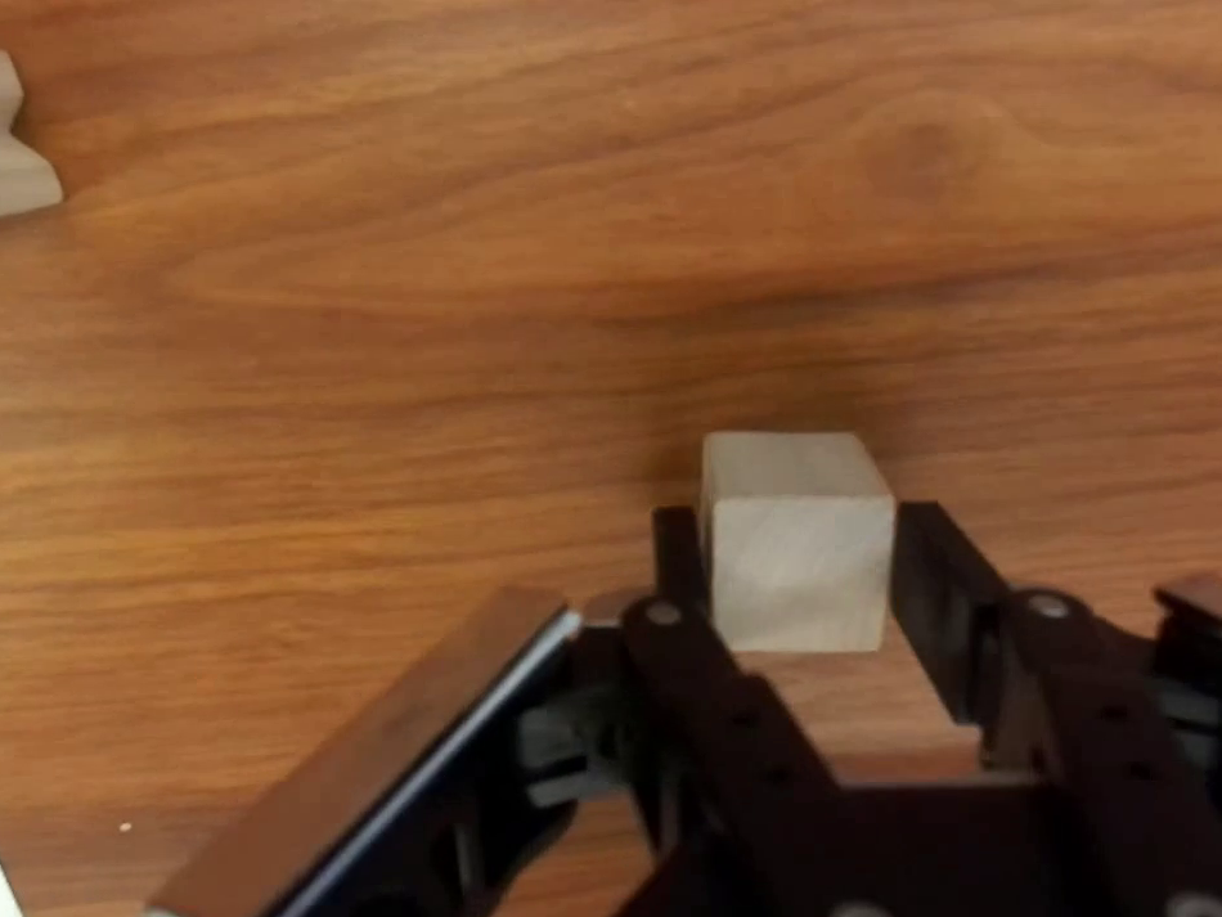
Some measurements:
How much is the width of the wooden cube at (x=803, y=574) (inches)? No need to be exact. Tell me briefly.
The real width of the wooden cube at (x=803, y=574) is roughly 1 in.

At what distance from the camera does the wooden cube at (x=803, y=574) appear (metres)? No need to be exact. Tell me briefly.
Relative to the camera, the wooden cube at (x=803, y=574) sits at a depth of 0.15 m.

